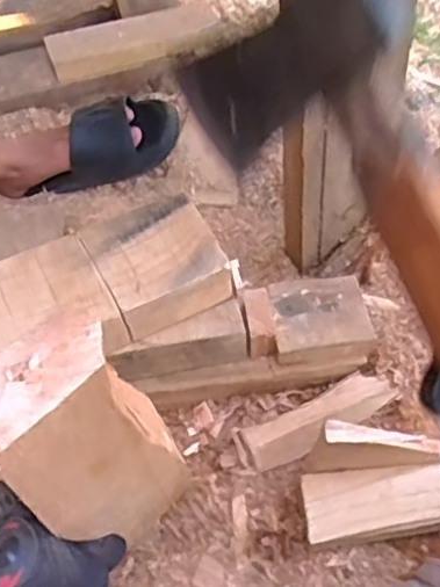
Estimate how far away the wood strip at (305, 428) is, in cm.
71.0
